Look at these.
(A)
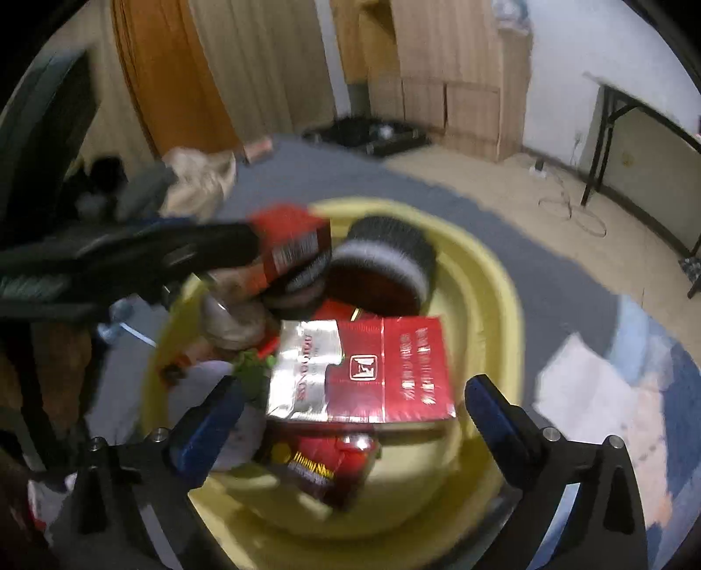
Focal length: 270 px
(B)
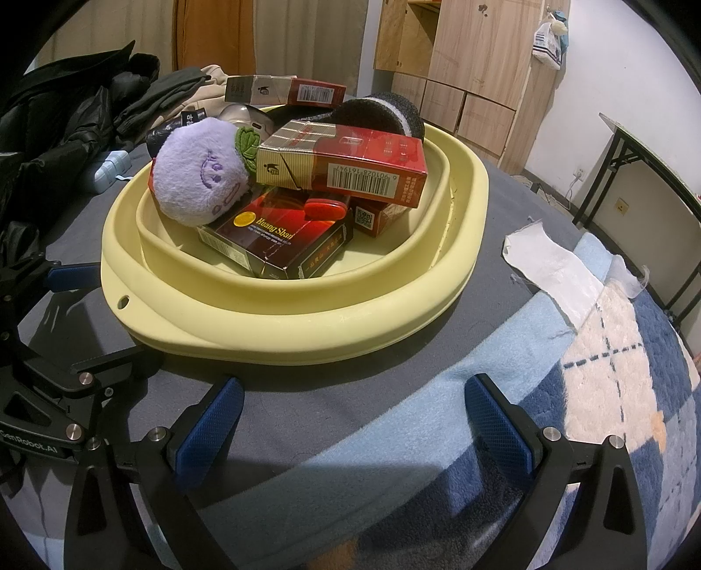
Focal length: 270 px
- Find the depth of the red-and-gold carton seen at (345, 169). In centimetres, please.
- Approximately 12.1 cm
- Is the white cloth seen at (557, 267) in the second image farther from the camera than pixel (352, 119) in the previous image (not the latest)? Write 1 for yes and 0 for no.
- 0
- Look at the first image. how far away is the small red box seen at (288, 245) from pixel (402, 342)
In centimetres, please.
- Approximately 10.0 cm
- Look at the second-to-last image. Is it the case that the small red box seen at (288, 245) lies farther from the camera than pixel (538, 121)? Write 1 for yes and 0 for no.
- 0
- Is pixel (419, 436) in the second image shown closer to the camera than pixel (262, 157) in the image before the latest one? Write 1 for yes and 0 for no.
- 1
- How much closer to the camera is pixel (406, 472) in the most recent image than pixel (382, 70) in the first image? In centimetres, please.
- 136.9 cm
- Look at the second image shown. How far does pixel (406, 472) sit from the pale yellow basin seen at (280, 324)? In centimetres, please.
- Approximately 7.5 cm
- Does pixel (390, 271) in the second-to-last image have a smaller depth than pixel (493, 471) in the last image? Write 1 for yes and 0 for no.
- 0
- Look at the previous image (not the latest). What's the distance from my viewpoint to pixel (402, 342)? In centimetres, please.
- Approximately 15.0 cm
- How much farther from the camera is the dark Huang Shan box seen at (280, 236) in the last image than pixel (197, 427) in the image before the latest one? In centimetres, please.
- 5.4 cm
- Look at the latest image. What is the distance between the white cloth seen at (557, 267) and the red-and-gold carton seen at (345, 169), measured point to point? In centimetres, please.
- Approximately 16.7 cm
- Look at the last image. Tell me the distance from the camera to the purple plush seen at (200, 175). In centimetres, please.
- Approximately 11.6 cm
